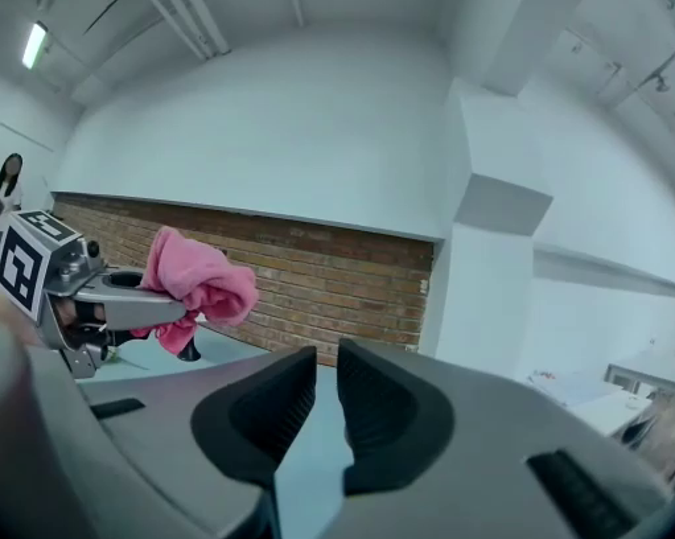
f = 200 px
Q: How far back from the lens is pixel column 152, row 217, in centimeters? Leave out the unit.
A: 102.7
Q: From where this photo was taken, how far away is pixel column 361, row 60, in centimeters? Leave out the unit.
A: 77.9
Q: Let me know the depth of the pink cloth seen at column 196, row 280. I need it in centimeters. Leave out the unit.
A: 13.8
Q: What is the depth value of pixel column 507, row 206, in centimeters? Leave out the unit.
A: 59.3
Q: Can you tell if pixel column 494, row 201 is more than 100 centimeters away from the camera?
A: No.
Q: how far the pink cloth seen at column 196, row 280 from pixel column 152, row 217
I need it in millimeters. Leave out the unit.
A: 1494
